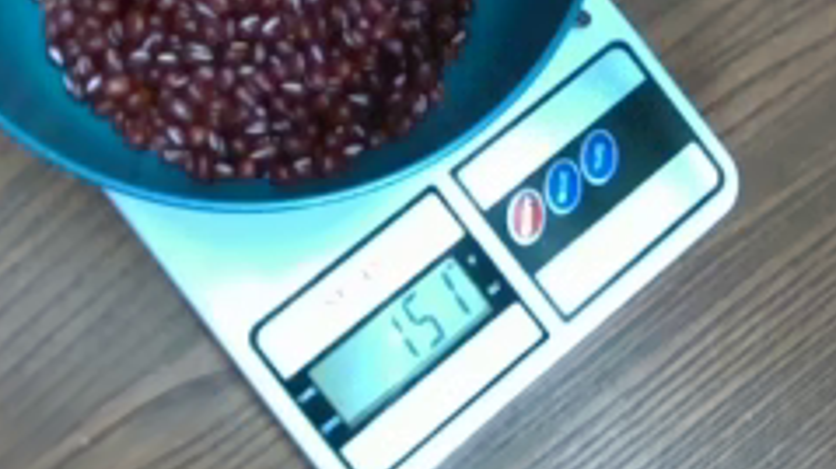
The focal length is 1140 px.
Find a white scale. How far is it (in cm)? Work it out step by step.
Pixel: (404, 299)
Edges: (234, 363), (646, 50)
Size in the image = √((646 − 234)² + (363 − 50)²) = 517 px
True size ≈ 15.1 cm
Depth = focal length × true size / size in the image = 1140 × 15.1 / 517 = 33.3 cm
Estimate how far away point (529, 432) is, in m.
0.336
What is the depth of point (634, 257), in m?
0.337
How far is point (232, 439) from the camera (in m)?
0.326
